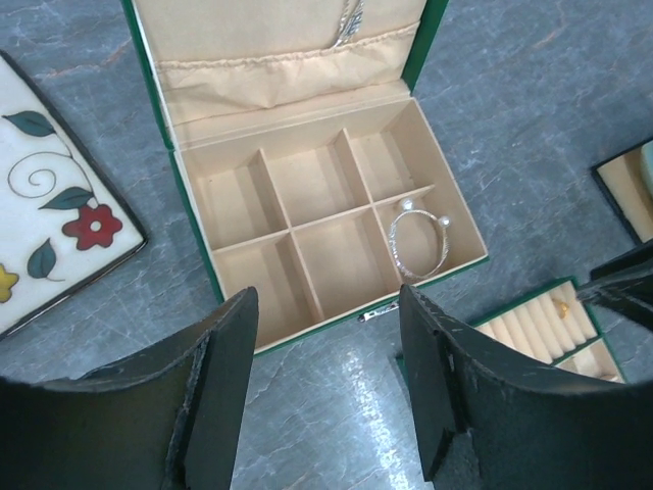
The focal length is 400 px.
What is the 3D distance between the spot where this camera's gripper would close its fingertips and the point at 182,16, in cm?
21.1

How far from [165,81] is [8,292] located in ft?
0.638

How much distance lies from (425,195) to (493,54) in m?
0.248

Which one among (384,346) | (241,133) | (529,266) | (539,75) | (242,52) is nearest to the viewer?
(242,52)

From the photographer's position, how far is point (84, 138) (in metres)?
0.349

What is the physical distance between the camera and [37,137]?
0.326 metres

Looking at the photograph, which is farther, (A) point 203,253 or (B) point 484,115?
(B) point 484,115

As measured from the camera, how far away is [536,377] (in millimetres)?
71

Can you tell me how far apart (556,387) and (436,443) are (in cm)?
4.6

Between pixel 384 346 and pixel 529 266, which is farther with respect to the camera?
pixel 529 266

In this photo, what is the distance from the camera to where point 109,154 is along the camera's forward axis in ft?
1.152

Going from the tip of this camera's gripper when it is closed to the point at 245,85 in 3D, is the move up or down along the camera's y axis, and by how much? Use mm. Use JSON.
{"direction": "up", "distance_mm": 142}

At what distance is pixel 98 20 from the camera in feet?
1.251

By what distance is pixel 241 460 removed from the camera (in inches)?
12.42

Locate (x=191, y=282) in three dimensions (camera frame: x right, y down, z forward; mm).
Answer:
(-121, 31, 341)

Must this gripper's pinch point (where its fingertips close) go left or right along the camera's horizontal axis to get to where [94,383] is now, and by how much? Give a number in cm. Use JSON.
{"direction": "left", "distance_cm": 3.6}

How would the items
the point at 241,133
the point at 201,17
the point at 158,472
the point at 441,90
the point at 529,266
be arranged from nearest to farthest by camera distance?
the point at 158,472 → the point at 201,17 → the point at 241,133 → the point at 529,266 → the point at 441,90

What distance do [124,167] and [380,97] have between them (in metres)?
0.238

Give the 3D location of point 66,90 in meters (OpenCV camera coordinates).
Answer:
(-0.239, -0.140, 0.356)

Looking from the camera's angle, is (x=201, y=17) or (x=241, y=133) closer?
(x=201, y=17)

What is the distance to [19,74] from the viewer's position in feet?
1.090

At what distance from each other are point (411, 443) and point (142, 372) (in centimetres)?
33.5

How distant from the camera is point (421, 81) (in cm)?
46.4

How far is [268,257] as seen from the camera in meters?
0.359

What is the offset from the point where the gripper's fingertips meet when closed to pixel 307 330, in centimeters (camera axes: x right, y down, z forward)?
(-1.7, 4.3, 14.5)

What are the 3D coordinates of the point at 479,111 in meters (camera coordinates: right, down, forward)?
(0.175, -0.160, 0.474)

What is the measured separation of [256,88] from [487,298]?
298 millimetres
